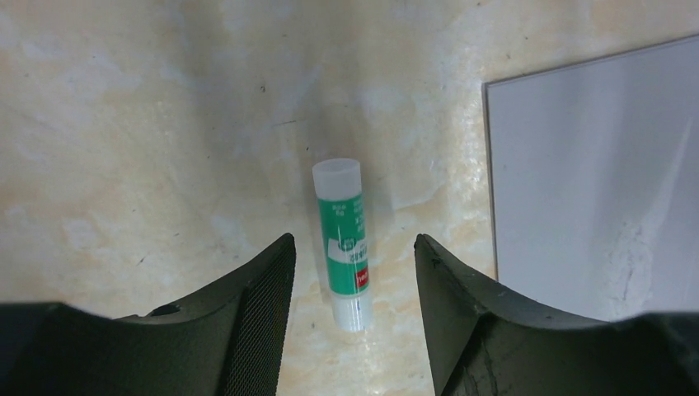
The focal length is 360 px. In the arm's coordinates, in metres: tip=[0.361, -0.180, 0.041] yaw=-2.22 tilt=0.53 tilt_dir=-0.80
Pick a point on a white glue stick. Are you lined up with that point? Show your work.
White glue stick: at (335, 172)
Going straight down, the gripper lands at: (354, 241)
Error right in the picture ≈ -0.008 m
Error up in the picture ≈ 0.030 m
Picture right, in the arm's axes = (cos(yaw), sin(yaw)) = (cos(-2.22), sin(-2.22)) = (-0.605, -0.797)
Picture up, in the arm's axes = (-sin(yaw), cos(yaw)) = (0.797, -0.605)
Move = error right · picture right + error up · picture up = -0.008 · (-0.605, -0.797) + 0.030 · (0.797, -0.605) = (0.029, -0.012) m
Target = tip + move = (0.361, -0.180) + (0.029, -0.012) = (0.390, -0.192) m
Length of the move = √(0.029² + (-0.012)²) = 0.031 m
Lined up (within 0.02 m)? 0.031 ≥ 0.02, so no
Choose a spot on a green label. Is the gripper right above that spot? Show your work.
Green label: at (340, 212)
Going straight down, the gripper lands at: (354, 241)
Error right in the picture ≈ -0.006 m
Error up in the picture ≈ 0.014 m
Picture right, in the arm's axes = (cos(yaw), sin(yaw)) = (cos(-2.22), sin(-2.22)) = (-0.605, -0.797)
Picture up, in the arm's axes = (-sin(yaw), cos(yaw)) = (0.797, -0.605)
Move = error right · picture right + error up · picture up = -0.006 · (-0.605, -0.797) + 0.014 · (0.797, -0.605) = (0.015, -0.004) m
Target = tip + move = (0.361, -0.180) + (0.015, -0.004) = (0.376, -0.184) m
Length of the move = √(0.015² + (-0.004)²) = 0.016 m
Lined up (within 0.02 m)? 0.016 < 0.02, so yes
